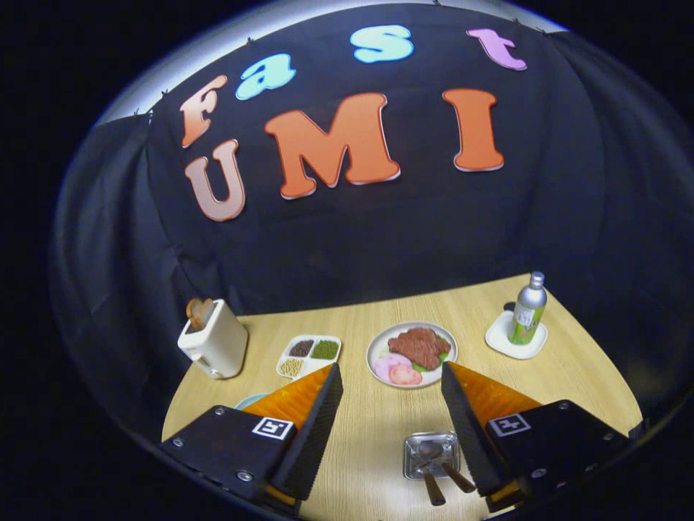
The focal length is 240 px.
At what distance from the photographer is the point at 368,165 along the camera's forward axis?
594 mm

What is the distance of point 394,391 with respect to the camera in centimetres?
39.8

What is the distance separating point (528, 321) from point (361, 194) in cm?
55.2

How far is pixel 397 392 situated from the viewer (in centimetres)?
39.3

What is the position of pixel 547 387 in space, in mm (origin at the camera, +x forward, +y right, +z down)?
(256, 359, 276)

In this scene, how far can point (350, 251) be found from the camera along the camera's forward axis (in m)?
0.741

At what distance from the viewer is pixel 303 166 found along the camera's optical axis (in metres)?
0.630

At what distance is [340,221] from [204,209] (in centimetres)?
56.0

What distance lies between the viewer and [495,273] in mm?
676

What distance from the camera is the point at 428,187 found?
1.939 ft

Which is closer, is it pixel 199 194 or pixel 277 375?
pixel 277 375

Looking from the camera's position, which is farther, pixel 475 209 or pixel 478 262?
pixel 478 262

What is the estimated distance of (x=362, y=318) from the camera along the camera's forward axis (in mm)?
672

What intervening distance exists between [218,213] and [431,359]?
860 millimetres

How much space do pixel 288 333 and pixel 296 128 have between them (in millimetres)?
696

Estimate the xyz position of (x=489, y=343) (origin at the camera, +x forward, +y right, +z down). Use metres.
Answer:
(0.423, 0.305, 0.211)

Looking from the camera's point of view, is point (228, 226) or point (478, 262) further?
point (228, 226)
